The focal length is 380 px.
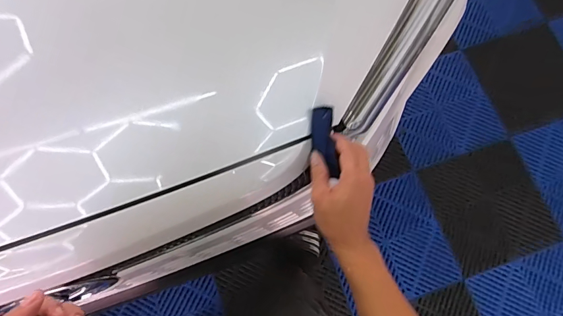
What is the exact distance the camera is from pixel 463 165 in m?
1.41

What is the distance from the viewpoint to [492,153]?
1408 millimetres

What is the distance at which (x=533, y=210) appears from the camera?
1366mm

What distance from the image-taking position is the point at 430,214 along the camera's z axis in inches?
53.29

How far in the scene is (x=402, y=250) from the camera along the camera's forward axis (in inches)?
51.45

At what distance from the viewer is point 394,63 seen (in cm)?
54.0

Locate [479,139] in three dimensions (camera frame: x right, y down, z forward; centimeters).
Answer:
(72.7, -6.7, 141.9)

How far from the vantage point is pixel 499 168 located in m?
1.40

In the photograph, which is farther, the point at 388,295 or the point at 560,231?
the point at 560,231

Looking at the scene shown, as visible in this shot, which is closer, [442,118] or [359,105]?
[359,105]

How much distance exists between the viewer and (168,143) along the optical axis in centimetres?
137.4

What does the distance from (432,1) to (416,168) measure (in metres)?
0.95

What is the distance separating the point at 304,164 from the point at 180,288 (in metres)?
0.98

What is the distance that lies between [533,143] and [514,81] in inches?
10.16

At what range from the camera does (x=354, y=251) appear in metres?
0.44

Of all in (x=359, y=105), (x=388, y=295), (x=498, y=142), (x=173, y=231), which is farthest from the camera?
(x=498, y=142)

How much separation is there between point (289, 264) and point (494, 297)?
2.310ft

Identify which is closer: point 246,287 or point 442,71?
point 246,287

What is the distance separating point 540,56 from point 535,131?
0.28 metres

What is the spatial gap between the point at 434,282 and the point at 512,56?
0.94 metres

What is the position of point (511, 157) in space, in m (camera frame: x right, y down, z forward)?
(0.840, -0.004, 1.413)

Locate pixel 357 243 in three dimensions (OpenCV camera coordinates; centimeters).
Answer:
(8.7, 9.9, 44.1)

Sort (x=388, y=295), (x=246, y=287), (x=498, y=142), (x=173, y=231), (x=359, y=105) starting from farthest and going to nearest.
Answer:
1. (x=498, y=142)
2. (x=246, y=287)
3. (x=359, y=105)
4. (x=173, y=231)
5. (x=388, y=295)
